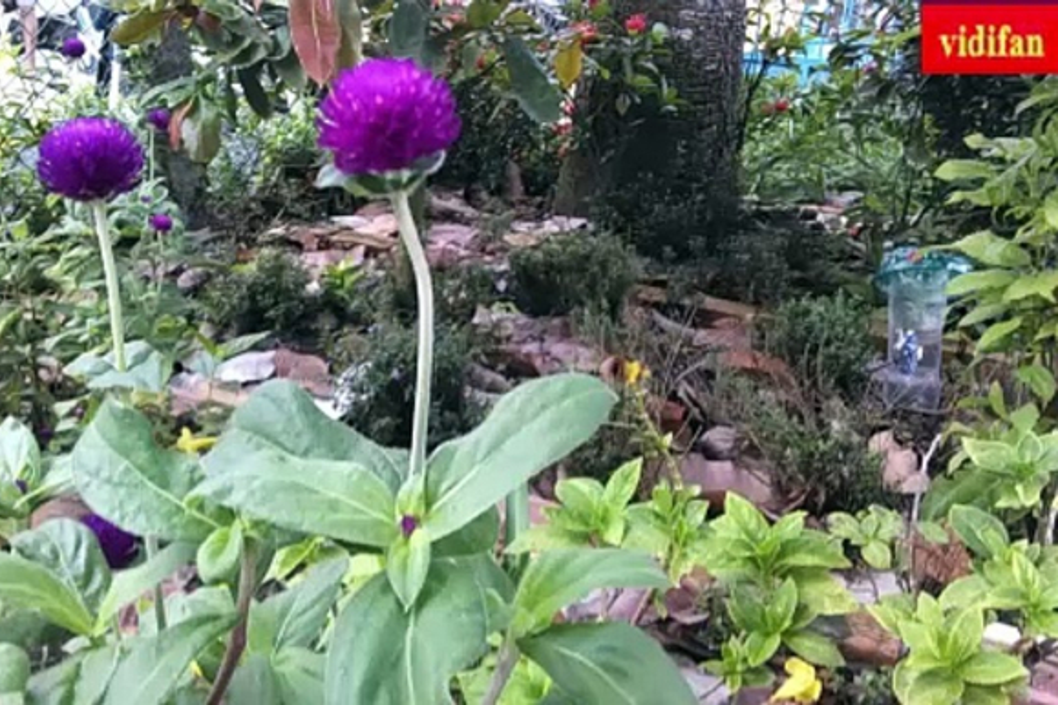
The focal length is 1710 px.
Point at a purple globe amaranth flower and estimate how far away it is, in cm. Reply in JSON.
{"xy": [386, 117], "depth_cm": 45.5}
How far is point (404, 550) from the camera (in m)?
0.470
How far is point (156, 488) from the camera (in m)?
0.517
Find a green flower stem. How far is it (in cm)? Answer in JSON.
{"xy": [423, 331], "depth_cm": 48.1}
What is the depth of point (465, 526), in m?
0.478
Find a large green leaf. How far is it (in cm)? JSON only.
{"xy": [306, 433], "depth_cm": 52.2}
